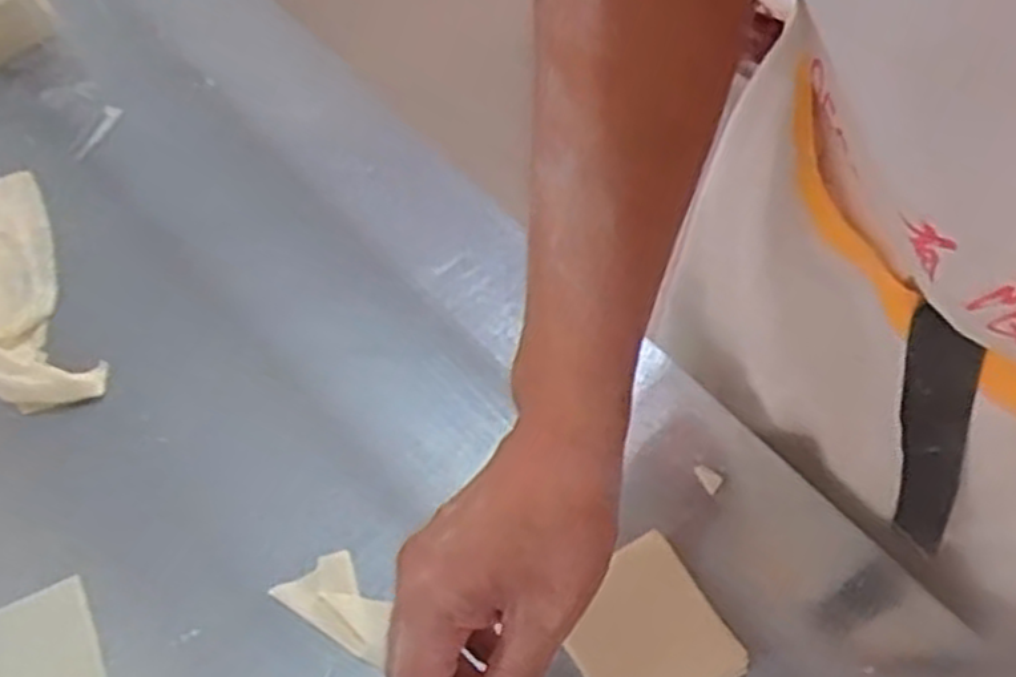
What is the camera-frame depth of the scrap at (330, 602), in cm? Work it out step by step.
Edges: (273, 587), (382, 666)
Real span parallel to the image plane ≈ 7.8 cm
Span in the image = √((382 − 273)² + (666 − 587)²) = 135 px
Focal length ≈ 990 px
Depth = focal length × real span ÷ span in the image = 990 × 7.8 ÷ 135 = 57.2 cm
